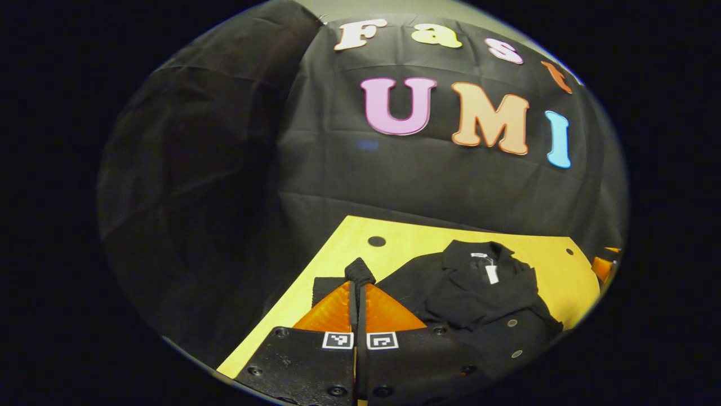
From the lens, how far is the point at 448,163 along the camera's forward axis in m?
0.589

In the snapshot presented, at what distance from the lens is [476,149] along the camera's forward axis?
52.6 centimetres

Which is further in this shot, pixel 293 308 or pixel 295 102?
pixel 295 102

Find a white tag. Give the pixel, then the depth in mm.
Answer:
(492, 273), 304 mm

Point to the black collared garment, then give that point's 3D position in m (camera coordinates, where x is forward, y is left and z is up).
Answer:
[479,299], at (0.231, -0.220, -0.199)

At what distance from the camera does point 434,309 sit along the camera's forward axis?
23.3 centimetres

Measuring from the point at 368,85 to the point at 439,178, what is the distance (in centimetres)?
51.5

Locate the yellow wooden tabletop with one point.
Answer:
(557, 270)

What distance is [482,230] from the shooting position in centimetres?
62.7

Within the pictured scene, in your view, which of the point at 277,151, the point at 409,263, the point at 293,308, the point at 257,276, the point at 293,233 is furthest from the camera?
the point at 293,233

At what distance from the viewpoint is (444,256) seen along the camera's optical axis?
39.2cm

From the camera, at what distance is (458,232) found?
52.9 cm

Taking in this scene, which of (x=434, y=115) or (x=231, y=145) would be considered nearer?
(x=231, y=145)

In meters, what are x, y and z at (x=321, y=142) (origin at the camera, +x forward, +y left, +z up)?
(0.742, 0.173, 0.315)

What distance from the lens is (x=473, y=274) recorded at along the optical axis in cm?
31.2

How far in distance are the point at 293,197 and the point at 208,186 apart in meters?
0.478

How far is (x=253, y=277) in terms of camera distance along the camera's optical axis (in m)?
0.584

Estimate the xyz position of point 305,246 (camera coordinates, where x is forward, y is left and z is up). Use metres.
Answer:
(0.919, 0.301, -0.254)

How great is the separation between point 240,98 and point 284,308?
66.5cm

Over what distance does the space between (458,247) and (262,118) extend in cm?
82.9
